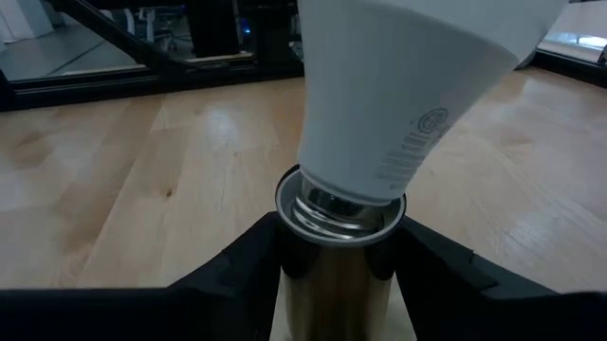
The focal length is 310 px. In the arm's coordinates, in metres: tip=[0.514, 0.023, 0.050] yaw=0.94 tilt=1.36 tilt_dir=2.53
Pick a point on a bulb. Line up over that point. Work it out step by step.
Bulb: pixel (416, 85)
Going straight down, the gripper lands at: (335, 322)
Error right in the image ≈ 0.015 m
Error up in the image ≈ -0.024 m (measured in the arm's xy plane; from this camera angle, the point appears above the landing spot)
Image right, in the arm's axes = (cos(yaw), sin(yaw)) = (cos(0.94), sin(0.94)) = (0.590, 0.808)
Image up, in the arm's axes = (-sin(yaw), cos(yaw)) = (-0.808, 0.590)
Move = error right * image right + error up * image up = 0.015 * (0.590, 0.808) + (-0.024) * (-0.808, 0.590) = (0.028, -0.002) m
Goal = tip + move = (0.514, 0.023) + (0.028, -0.002) = (0.542, 0.021) m
Length of the move = sqrt(0.028^2 + (-0.002)^2) = 0.028 m
Lined up before moving (within 0.02 m)? 0.028 >= 0.02, so no
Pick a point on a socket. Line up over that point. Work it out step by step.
Socket: pixel (338, 275)
Going straight down, the gripper lands at: (335, 322)
Error right in the image ≈ -0.001 m
Error up in the image ≈ -0.026 m (measured in the arm's xy plane; from this camera angle, the point appears above the landing spot)
Image right, in the arm's axes = (cos(yaw), sin(yaw)) = (cos(0.94), sin(0.94)) = (0.590, 0.808)
Image up, in the arm's axes = (-sin(yaw), cos(yaw)) = (-0.808, 0.590)
Move = error right * image right + error up * image up = -0.001 * (0.590, 0.808) + (-0.026) * (-0.808, 0.590) = (0.020, -0.016) m
Goal = tip + move = (0.514, 0.023) + (0.020, -0.016) = (0.534, 0.007) m
Length of the move = sqrt(0.020^2 + (-0.016)^2) = 0.026 m
Lined up before moving (within 0.02 m)? 0.026 >= 0.02, so no
